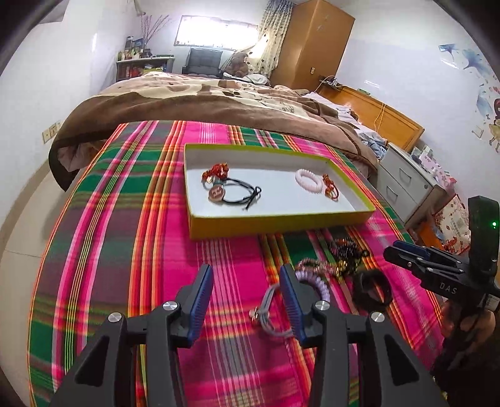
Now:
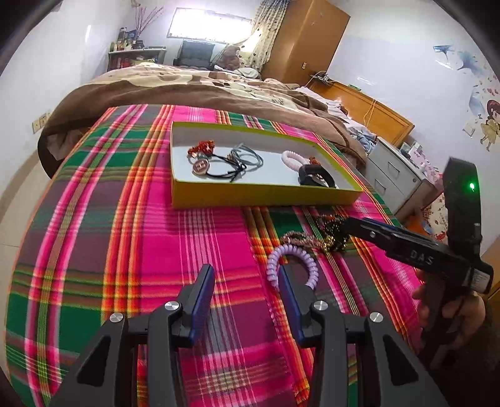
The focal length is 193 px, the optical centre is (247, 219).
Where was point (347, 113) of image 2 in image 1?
[357, 118]
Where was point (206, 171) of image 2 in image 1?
[222, 198]
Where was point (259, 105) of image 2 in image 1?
[270, 115]
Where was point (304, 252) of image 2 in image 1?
[318, 279]
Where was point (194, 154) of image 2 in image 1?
[209, 178]
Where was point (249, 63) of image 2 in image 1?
[257, 69]
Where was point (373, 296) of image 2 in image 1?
hidden
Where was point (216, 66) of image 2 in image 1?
[225, 74]
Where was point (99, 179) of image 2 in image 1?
[115, 207]
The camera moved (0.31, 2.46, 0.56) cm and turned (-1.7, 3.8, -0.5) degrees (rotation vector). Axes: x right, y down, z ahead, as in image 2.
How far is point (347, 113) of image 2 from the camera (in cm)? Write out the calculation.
Match in image 1: (357, 118)
Lens distortion: too large to triangulate
Depth ~ 149.6 cm
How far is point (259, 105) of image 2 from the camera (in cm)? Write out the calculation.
Match in image 1: (270, 115)
Lens distortion: too large to triangulate
Depth ~ 80.5 cm
